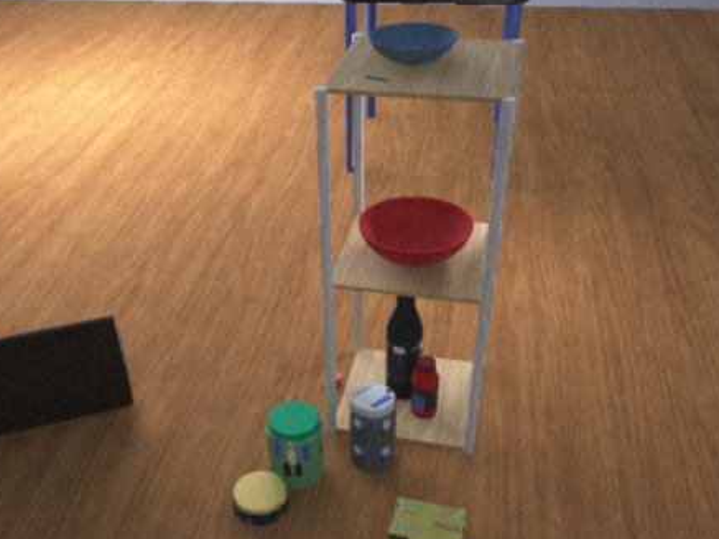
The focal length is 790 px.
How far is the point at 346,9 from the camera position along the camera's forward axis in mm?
1917

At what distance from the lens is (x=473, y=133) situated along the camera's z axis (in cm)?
234.4

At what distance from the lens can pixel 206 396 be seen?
1377mm

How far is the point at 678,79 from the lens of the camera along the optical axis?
106.02 inches

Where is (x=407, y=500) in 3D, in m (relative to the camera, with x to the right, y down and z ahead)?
(0.070, 0.336, 1.129)

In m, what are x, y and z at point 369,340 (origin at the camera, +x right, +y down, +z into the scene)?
(0.019, 0.138, 1.514)

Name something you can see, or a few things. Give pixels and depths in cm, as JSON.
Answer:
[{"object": "laptop", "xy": [5, 383], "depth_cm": 121.2}, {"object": "can", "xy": [260, 498], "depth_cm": 113.4}, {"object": "bowl", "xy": [415, 229], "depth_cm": 126.0}]

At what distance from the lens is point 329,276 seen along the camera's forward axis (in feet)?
3.722

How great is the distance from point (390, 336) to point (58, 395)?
559mm

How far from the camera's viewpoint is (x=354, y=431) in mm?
1187

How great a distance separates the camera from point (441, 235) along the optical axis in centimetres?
124.2

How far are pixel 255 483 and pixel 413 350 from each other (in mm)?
342

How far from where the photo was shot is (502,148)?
3.217 ft

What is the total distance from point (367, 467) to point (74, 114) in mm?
1784

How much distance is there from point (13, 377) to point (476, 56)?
83.9 cm
